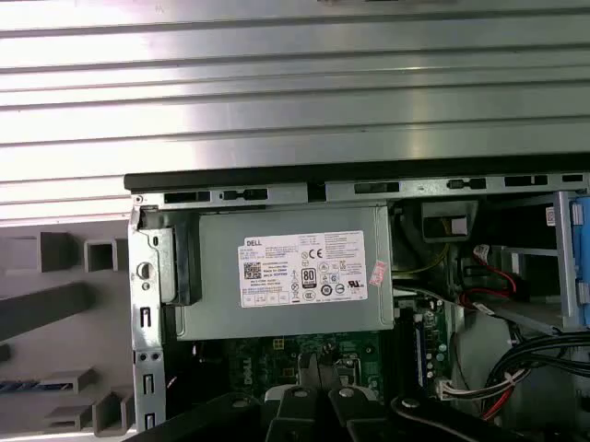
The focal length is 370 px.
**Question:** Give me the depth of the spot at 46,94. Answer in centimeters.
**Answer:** 38.0 centimeters

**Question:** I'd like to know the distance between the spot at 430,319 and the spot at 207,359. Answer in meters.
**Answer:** 0.219 meters

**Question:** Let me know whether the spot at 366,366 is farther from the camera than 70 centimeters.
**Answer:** No

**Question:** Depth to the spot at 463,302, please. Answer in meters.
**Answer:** 0.341 meters

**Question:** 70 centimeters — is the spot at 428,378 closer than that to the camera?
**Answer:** Yes

